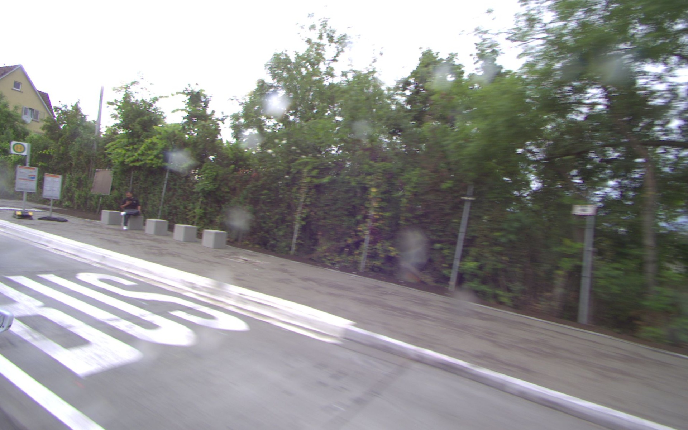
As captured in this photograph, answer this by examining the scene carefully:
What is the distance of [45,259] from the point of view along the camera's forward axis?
7351mm

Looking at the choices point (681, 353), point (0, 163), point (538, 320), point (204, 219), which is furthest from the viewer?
point (0, 163)

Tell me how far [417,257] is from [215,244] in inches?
241

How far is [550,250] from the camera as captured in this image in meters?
8.30

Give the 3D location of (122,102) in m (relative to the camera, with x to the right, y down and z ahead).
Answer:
(-9.81, -5.18, 15.56)

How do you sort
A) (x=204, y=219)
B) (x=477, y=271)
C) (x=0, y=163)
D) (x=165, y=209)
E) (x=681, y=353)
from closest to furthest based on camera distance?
(x=681, y=353)
(x=477, y=271)
(x=204, y=219)
(x=165, y=209)
(x=0, y=163)

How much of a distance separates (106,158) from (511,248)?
19.3 metres

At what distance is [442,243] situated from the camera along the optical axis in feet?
28.6

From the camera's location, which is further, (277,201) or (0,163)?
(0,163)

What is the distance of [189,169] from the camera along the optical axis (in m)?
14.4

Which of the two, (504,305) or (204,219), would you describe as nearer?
(504,305)

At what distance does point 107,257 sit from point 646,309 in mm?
10814

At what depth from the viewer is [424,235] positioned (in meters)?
9.01

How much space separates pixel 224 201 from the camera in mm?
13899

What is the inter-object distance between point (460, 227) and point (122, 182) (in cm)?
1568

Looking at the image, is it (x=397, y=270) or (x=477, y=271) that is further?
(x=397, y=270)

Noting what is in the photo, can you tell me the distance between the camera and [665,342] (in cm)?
571

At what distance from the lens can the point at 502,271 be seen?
7.95 m

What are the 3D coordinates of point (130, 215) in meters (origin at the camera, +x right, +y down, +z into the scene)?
(-7.78, -0.32, 12.78)

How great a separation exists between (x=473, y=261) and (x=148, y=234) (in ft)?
35.3

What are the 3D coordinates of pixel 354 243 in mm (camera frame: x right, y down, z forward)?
(253, 503, 9815)

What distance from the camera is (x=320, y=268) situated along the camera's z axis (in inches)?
380

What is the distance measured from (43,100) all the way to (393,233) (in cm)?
5681
